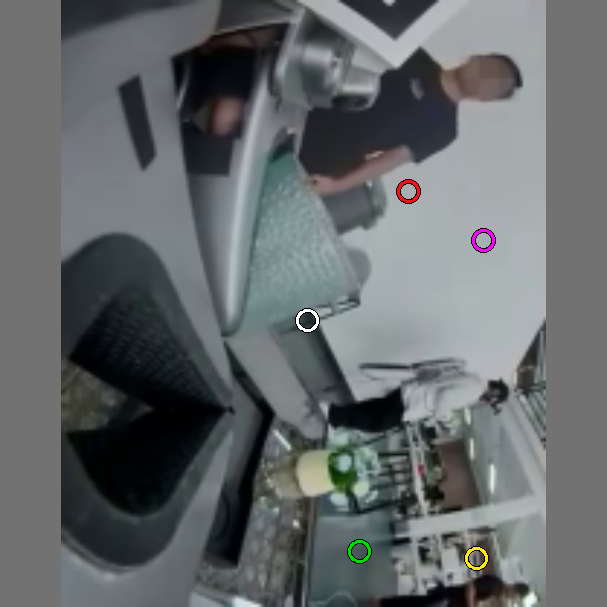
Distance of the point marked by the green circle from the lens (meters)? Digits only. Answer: 1.81
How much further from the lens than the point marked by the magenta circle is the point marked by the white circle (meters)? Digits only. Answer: 0.63
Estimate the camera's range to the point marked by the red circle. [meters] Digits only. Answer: 2.12
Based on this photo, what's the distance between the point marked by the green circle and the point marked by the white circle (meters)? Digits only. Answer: 2.34
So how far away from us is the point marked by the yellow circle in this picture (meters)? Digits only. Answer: 2.13
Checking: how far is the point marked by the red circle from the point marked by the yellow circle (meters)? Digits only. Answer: 4.50
